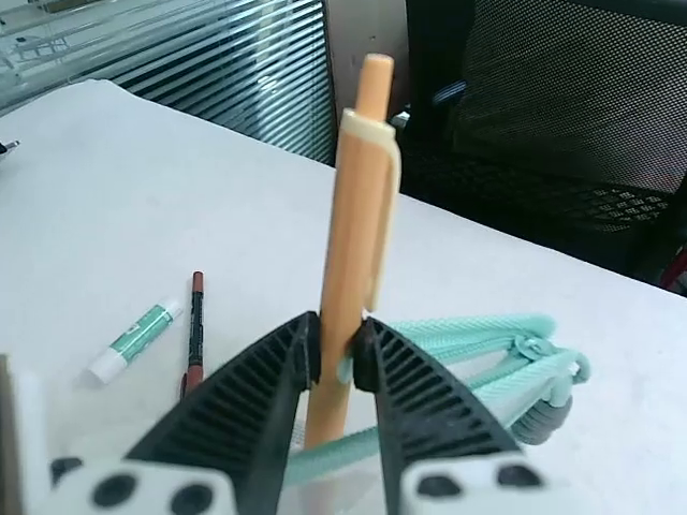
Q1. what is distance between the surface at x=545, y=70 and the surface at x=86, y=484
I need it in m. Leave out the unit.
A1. 0.600

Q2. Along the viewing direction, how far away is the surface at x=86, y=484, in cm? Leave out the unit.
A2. 7.2

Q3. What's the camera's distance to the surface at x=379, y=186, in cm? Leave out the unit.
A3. 13.0

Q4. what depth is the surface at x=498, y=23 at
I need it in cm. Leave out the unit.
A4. 53.7

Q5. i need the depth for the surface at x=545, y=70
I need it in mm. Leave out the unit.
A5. 553

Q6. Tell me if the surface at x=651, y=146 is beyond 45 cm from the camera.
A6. Yes.

